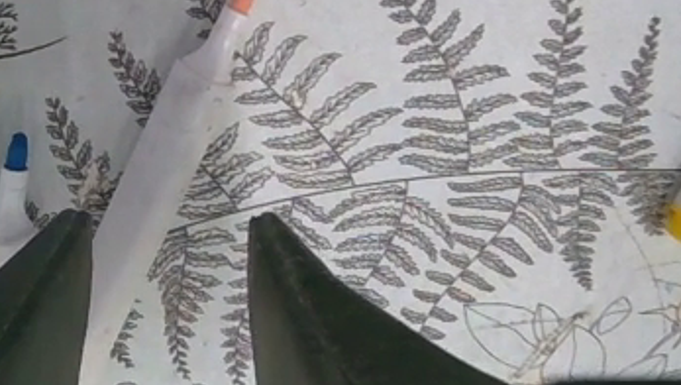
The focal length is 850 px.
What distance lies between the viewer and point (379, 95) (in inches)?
6.84

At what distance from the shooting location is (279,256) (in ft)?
0.39

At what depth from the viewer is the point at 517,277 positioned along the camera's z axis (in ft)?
0.65

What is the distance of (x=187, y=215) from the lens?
17.3cm

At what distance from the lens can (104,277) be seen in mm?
169

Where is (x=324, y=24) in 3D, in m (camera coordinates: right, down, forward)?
(-0.003, -0.033, 0.165)

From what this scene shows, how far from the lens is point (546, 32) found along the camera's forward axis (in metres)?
0.18

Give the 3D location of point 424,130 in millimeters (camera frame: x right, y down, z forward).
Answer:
(16, -13, 179)

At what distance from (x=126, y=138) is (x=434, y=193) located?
2.60 inches

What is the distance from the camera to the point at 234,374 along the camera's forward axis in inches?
7.46

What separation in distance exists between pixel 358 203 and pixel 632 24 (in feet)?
0.22

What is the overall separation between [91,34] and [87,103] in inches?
0.54

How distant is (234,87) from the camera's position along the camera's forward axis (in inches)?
6.52

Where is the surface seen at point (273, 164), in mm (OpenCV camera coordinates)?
(-14, -6, 173)

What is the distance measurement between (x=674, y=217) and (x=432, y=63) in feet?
0.21

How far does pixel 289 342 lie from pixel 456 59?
0.10 metres

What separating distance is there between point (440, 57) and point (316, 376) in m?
0.10

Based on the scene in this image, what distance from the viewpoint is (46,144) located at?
159 mm
